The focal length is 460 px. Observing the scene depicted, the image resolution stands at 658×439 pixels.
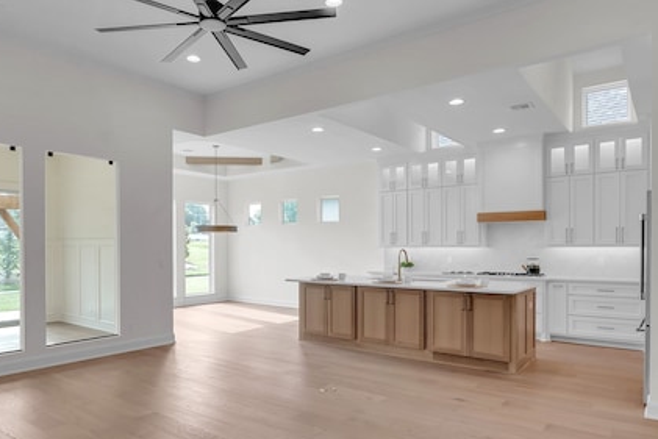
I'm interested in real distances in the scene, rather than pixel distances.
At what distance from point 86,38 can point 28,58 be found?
0.70 meters

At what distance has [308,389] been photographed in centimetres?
418

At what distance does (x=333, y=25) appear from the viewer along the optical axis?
15.8 feet

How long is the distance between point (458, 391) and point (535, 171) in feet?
13.6

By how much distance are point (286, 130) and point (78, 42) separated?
2698 mm

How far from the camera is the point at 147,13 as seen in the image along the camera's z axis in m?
4.51

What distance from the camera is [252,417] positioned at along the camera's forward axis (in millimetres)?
3433

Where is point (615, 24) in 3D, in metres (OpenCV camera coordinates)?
(2.29, -1.55, 4.05)

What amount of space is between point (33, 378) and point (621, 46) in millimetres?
6251

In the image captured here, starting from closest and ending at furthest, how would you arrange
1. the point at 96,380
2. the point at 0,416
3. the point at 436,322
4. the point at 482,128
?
the point at 0,416, the point at 96,380, the point at 436,322, the point at 482,128

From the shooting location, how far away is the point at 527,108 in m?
5.85

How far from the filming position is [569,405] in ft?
12.7

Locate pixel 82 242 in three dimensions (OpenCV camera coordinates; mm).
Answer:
(-3407, 330, 6202)

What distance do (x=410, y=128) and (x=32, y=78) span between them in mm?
5453

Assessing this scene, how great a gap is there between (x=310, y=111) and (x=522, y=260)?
4.18 meters

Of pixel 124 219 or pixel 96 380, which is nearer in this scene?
pixel 96 380

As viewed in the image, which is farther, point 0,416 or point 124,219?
point 124,219

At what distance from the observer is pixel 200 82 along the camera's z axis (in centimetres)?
632

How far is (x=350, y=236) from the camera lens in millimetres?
9657

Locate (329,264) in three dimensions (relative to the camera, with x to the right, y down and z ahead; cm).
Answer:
(-2, 99, 992)

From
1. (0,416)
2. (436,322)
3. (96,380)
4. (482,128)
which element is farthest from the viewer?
(482,128)

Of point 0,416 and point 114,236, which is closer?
point 0,416

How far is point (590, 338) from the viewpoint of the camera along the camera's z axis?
251 inches
